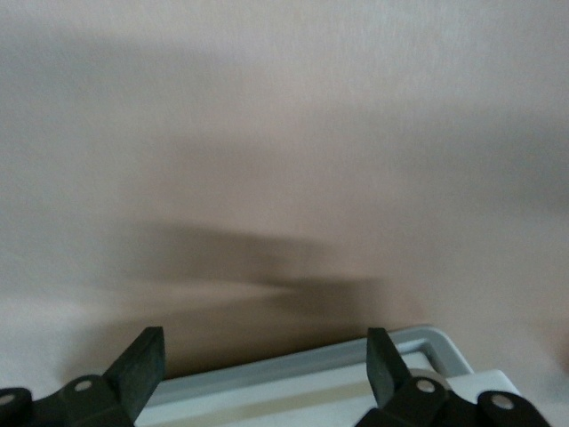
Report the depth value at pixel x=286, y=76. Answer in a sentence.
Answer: The estimated depth of pixel x=286, y=76 from the camera is 15.7cm.
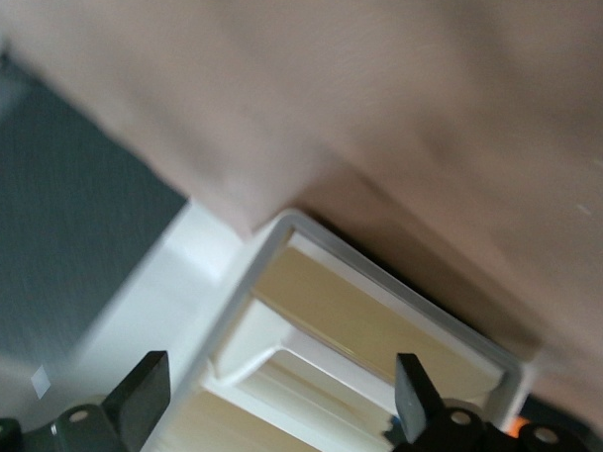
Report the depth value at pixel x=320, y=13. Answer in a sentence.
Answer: The estimated depth of pixel x=320, y=13 from the camera is 12.6cm.
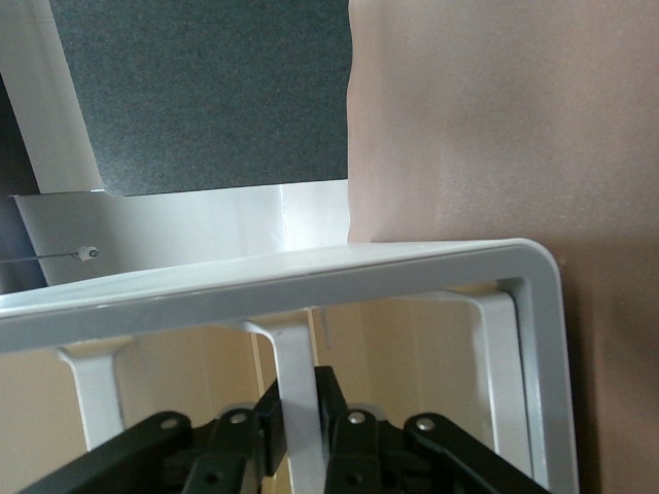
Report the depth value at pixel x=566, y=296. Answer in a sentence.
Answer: The estimated depth of pixel x=566, y=296 from the camera is 14.3cm.
